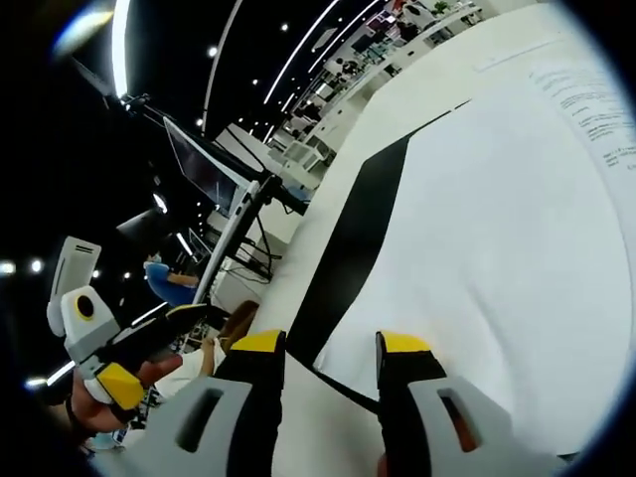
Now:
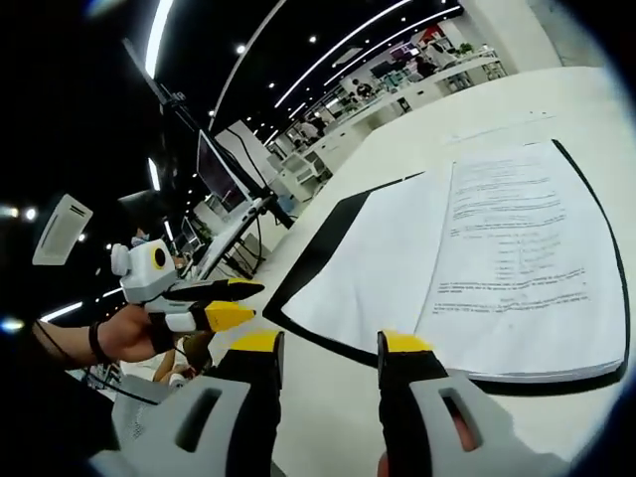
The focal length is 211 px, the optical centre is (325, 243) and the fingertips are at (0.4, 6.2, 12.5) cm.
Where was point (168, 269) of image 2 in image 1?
[101, 319]
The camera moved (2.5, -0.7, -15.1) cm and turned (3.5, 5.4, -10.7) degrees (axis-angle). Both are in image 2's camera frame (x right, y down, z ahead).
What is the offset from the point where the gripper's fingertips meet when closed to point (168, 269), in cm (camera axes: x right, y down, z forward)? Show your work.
Same point in image 1: (101, 319)
Lens distortion: too large to triangulate
Depth by eye ≈ 21.6 cm
Right of the camera ≈ -20.4 cm
Down from the camera ≈ 3.4 cm
Offset = (right, down, depth) - fingertips = (-20.4, 3.4, 21.6) - (0.4, 6.2, 12.5) = (-20.8, -2.8, 9.1) cm
Would the fingertips close on that exact spot? no
